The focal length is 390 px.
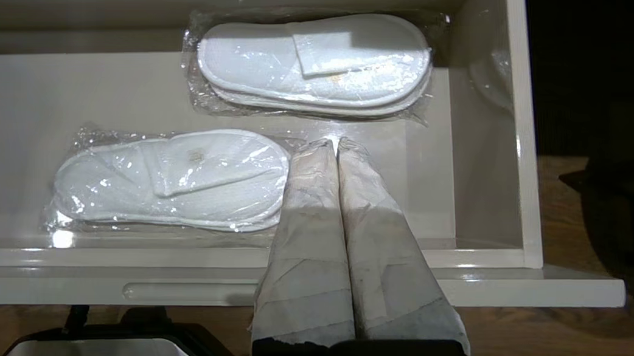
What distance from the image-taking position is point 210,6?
0.431 metres

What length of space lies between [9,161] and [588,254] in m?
1.023

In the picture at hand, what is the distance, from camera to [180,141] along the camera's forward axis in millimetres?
434

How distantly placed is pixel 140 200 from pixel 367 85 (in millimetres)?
275

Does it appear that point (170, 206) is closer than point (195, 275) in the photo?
No

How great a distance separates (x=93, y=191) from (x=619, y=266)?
98.2 cm

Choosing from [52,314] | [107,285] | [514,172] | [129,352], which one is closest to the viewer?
[107,285]

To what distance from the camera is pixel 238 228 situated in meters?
0.413

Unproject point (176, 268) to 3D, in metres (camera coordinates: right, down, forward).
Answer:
(-0.098, 0.063, 0.268)

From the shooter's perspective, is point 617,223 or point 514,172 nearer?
point 514,172

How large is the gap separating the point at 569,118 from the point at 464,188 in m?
0.606

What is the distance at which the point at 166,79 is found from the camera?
1.537 feet

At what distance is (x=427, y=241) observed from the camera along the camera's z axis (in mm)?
438

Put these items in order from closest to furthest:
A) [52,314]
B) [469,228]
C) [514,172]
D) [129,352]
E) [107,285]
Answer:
[107,285] → [514,172] → [469,228] → [129,352] → [52,314]

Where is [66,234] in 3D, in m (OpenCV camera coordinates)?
(-0.280, 0.063, 0.421)

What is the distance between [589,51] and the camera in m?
0.883

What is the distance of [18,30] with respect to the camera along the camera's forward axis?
1.561ft

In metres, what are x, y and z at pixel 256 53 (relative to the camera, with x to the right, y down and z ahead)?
(-0.069, -0.141, 0.438)

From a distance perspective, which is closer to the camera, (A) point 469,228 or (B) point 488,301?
(B) point 488,301

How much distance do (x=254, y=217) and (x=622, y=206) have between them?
0.818 m

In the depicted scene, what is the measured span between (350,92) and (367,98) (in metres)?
0.019

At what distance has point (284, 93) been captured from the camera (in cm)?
43.7

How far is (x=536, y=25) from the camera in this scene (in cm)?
89.2
